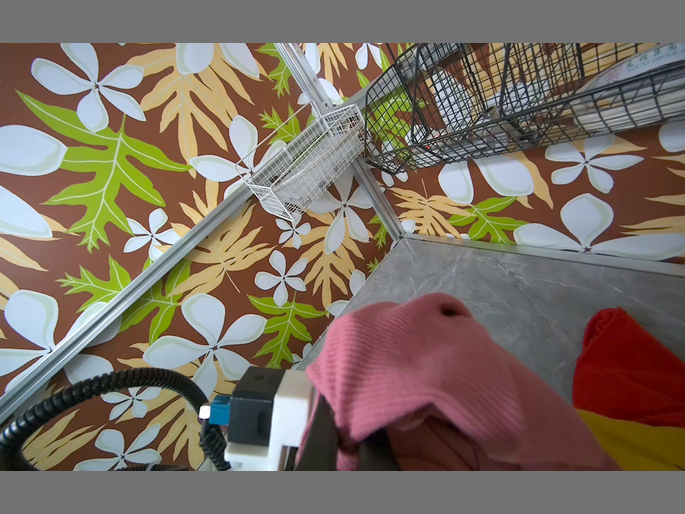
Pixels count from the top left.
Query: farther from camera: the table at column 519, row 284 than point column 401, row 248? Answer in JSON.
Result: {"estimate": false}
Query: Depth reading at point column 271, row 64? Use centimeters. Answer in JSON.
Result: {"estimate_cm": 57.7}
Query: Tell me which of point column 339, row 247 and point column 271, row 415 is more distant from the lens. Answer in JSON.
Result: {"estimate": "point column 339, row 247"}
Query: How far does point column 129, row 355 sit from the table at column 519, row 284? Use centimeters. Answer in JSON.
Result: {"estimate_cm": 80.5}
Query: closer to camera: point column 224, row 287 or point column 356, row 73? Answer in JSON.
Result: {"estimate": "point column 356, row 73"}
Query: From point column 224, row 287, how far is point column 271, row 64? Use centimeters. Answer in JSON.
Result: {"estimate_cm": 52.0}
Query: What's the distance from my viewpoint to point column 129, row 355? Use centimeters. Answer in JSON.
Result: {"estimate_cm": 51.6}
